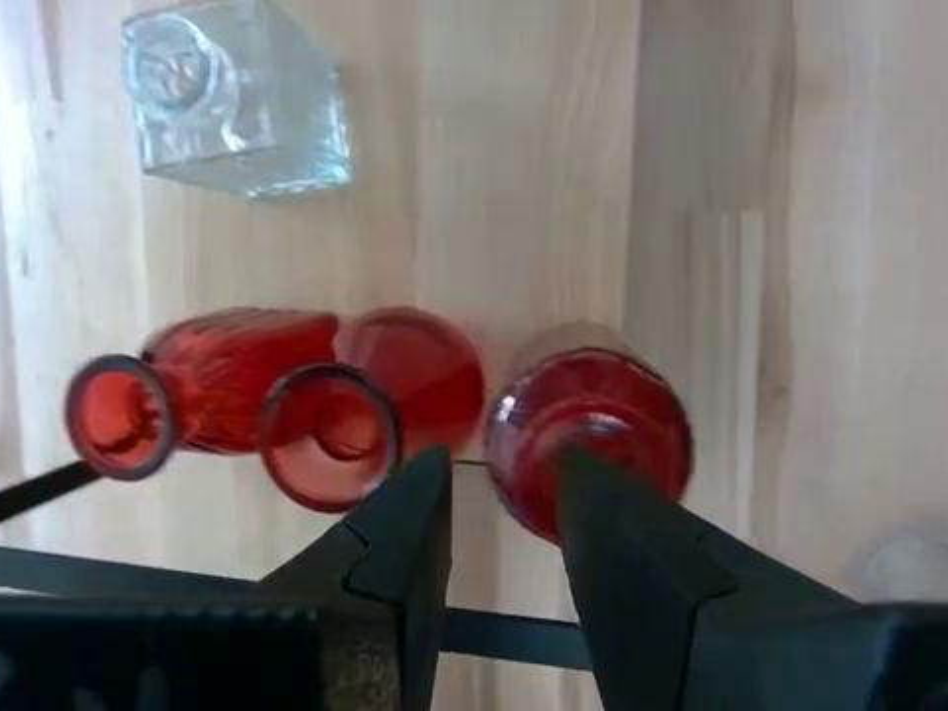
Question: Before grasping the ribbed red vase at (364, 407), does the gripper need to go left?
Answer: Yes

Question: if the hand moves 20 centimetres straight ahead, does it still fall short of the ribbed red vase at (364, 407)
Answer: No

